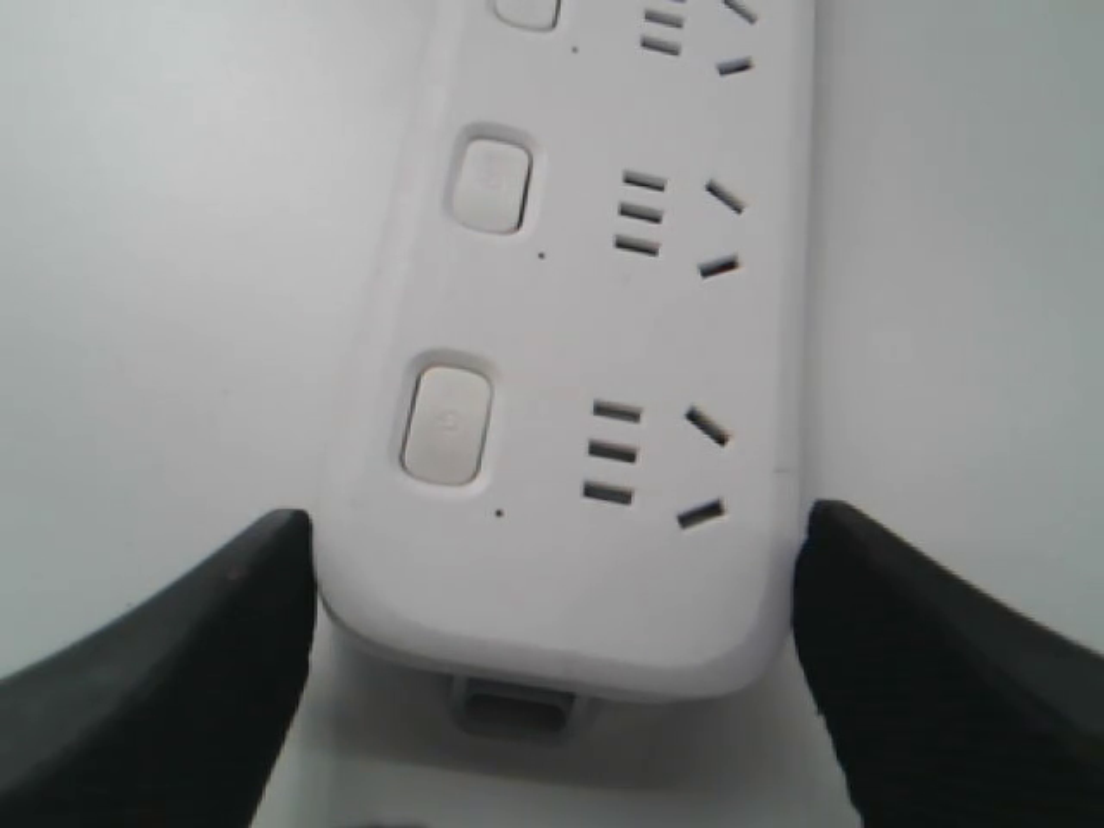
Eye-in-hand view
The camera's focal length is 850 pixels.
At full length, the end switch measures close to 0.02 m.
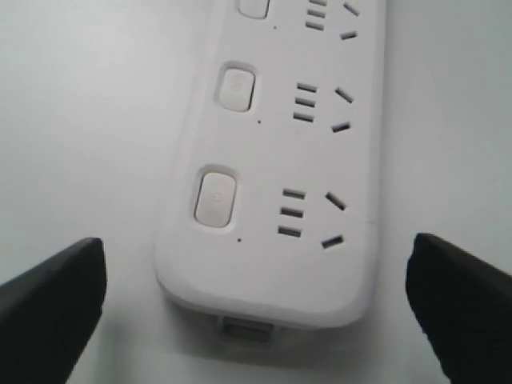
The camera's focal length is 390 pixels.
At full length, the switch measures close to 0.02 m.
